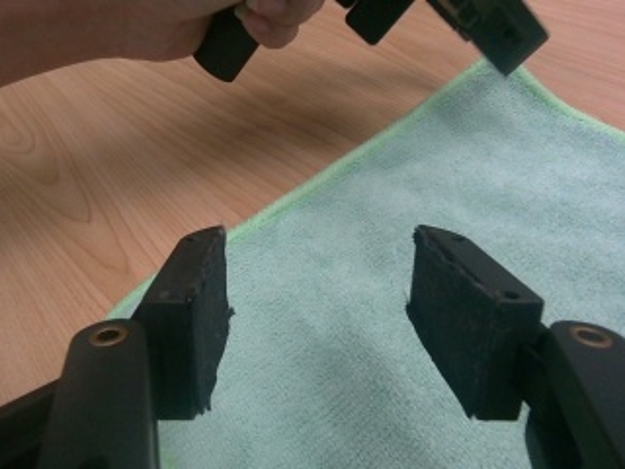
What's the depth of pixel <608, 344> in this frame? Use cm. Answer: 6.6 cm or so.
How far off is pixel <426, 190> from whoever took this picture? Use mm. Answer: 202 mm or so.
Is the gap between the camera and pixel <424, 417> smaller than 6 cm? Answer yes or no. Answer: no
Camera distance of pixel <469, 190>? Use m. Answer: I'd estimate 0.202 m.
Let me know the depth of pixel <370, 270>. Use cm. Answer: Estimated at 17.3 cm.
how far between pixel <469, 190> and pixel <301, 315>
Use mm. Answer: Estimated: 101 mm.
